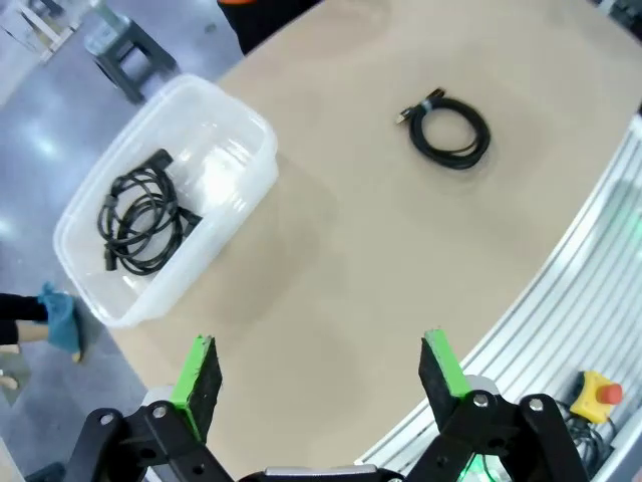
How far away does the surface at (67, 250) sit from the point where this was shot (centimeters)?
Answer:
44.7 centimeters
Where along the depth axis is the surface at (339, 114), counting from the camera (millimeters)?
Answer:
539 millimeters
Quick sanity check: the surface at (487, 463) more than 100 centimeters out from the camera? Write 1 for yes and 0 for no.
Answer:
0
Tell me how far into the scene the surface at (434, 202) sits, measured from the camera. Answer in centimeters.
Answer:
48.9 centimeters
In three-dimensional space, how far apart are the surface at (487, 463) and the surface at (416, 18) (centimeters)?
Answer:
80.6 centimeters
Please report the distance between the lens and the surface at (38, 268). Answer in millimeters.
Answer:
1633 millimeters
